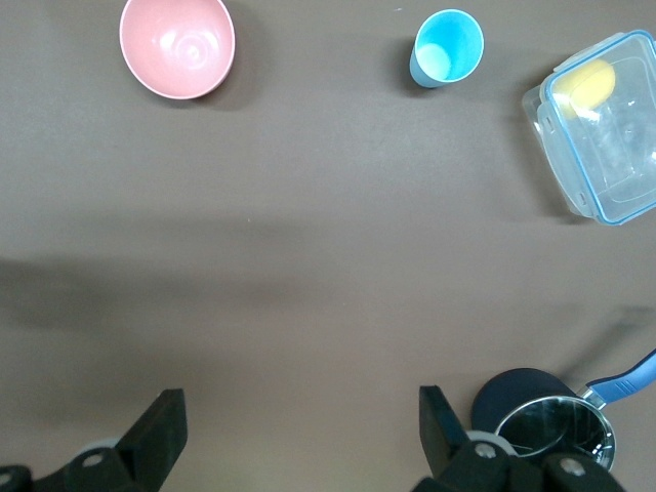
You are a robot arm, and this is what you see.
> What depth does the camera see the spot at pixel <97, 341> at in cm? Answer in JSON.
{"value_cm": 58.3}
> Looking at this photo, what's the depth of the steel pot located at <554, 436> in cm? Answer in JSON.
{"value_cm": 54.3}
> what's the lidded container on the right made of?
It looks like clear plastic.
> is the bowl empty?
Yes, there's nothing in the bowl.
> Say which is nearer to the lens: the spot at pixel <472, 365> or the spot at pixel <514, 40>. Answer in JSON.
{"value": "spot at pixel <514, 40>"}
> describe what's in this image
A pink bowl, a blue cup, a clear container with a yellow item in it and a small dark pot with a blue handle sit on a plain grey-brown surface, with black gripper fingers at the bottom edge.
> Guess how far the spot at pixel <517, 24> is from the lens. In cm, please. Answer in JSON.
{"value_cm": 50.9}
